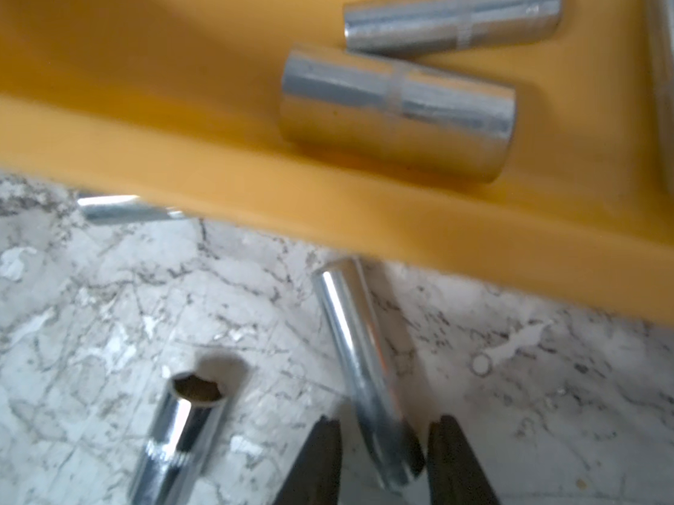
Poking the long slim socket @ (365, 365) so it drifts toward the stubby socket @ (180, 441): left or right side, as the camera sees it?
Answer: Right
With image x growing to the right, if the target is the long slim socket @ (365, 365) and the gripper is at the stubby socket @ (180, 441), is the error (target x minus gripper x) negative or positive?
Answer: Positive
